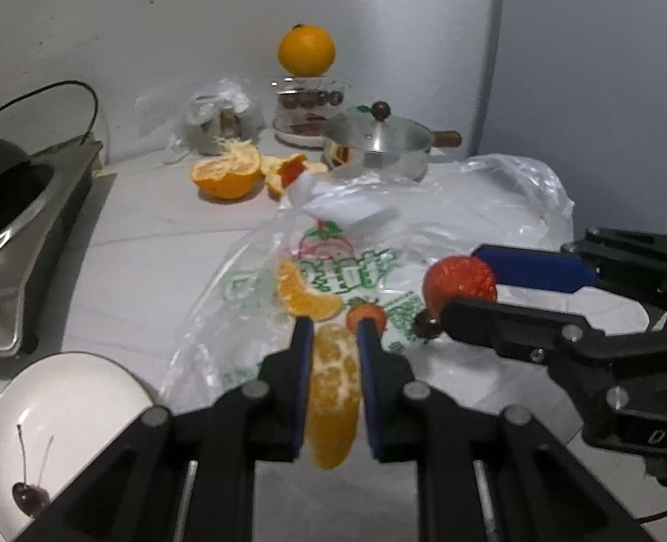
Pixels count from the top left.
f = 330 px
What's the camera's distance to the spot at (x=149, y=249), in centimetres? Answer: around 33.7 centimetres
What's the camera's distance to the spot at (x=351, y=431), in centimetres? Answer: around 10.5 centimetres
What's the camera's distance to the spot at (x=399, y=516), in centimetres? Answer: around 16.0 centimetres
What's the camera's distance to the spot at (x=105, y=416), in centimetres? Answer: around 18.4 centimetres
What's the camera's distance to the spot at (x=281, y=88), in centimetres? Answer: around 48.7 centimetres
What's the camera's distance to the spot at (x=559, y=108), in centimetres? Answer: around 41.6 centimetres
